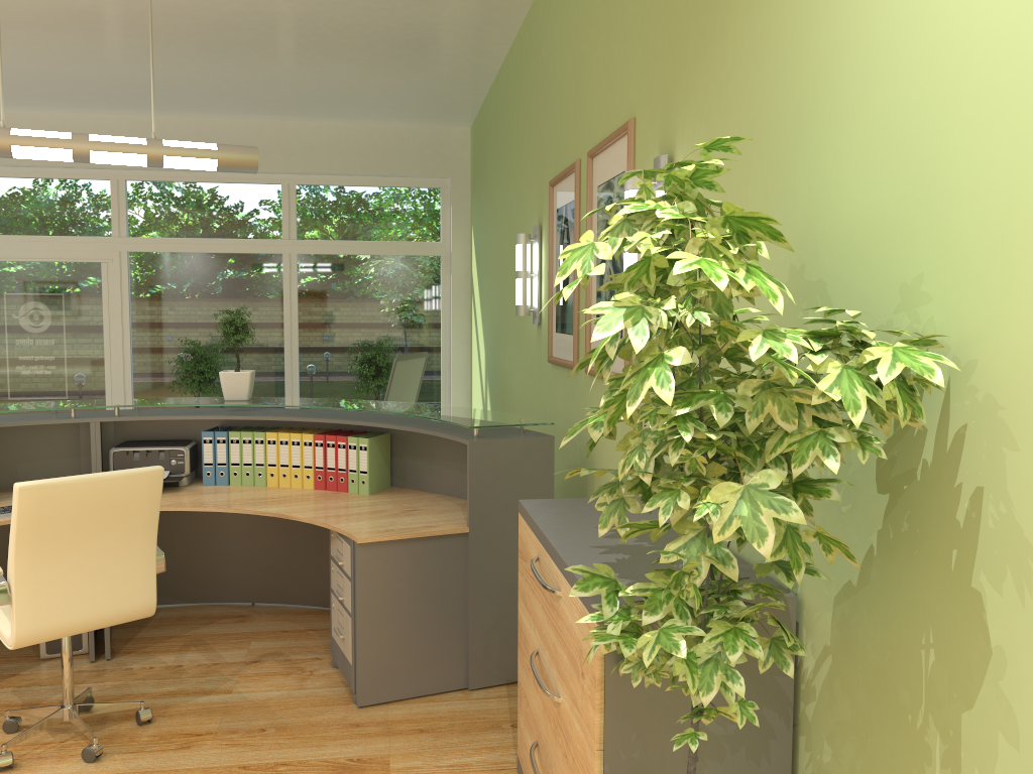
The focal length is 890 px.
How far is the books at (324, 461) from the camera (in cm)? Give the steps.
Edge pixels: (326, 430), (325, 489)
True span ~ 30.3 cm
Apparent span = sqrt((326 - 325)**2 + (489 - 430)**2) = 59 px
Depth = focal length * true span / apparent span = 890 * 30.3 / 59 = 457.1 cm
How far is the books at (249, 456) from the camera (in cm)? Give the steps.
Edge pixels: (248, 428), (248, 486)
True span ~ 30.6 cm
Apparent span = 486 - 428 = 58 px
Depth = focal length * true span / apparent span = 890 * 30.6 / 58 = 469.6 cm
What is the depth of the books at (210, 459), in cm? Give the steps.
Edge pixels: (209, 429), (208, 485)
True span ~ 29.8 cm
Apparent span = sqrt((209 - 208)**2 + (485 - 429)**2) = 56 px
Depth = focal length * true span / apparent span = 890 * 29.8 / 56 = 473.6 cm
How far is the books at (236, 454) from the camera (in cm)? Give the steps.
Edge pixels: (235, 429), (236, 485)
True span ~ 29.8 cm
Apparent span = sqrt((236 - 235)**2 + (485 - 429)**2) = 56 px
Depth = focal length * true span / apparent span = 890 * 29.8 / 56 = 473.6 cm
